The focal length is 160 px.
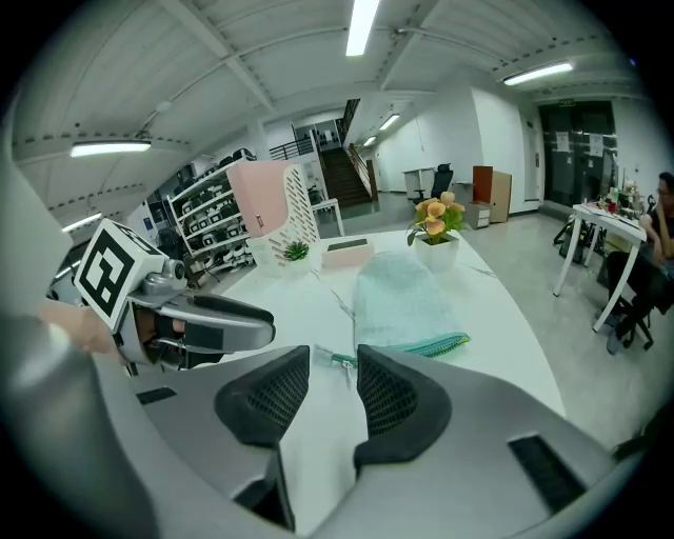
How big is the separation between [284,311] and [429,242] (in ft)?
1.02

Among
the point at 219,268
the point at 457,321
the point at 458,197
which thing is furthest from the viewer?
the point at 219,268

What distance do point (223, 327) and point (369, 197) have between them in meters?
5.07

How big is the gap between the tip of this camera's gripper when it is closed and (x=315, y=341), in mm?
132

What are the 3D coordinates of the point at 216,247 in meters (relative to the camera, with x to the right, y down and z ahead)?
(-2.571, -0.407, 2.983)

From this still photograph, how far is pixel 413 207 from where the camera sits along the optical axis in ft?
10.25

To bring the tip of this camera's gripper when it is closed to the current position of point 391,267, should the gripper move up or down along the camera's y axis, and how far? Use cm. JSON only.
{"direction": "up", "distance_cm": 5.1}

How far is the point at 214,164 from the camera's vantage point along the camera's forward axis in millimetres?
2173

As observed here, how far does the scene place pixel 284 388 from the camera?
3.01 inches

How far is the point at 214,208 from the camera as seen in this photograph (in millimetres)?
2659

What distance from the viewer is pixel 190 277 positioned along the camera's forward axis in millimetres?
2437

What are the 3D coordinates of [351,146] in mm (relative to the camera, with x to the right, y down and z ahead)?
(525, -3811, 4342)

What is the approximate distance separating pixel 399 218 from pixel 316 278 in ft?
10.76

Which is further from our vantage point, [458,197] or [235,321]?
[458,197]

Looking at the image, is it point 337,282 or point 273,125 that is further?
point 273,125

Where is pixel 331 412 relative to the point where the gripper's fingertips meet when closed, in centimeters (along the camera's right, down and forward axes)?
(0.3, 9.8, 2.4)

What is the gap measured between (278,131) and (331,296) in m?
5.12

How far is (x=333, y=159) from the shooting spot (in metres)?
4.48

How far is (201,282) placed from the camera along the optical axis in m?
2.74

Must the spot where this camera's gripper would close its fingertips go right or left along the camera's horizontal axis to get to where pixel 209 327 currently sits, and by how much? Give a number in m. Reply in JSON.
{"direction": "left", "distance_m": 0.094}

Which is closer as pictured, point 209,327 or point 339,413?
point 209,327

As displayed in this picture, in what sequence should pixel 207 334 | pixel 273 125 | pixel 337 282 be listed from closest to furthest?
1. pixel 207 334
2. pixel 337 282
3. pixel 273 125

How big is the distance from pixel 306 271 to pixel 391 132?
5334 mm

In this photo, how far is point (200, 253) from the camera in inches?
109.12

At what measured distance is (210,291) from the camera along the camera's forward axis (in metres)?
2.34

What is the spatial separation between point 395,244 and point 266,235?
361 millimetres

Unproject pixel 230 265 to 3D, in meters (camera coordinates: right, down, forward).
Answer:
(-2.092, -0.016, 2.851)
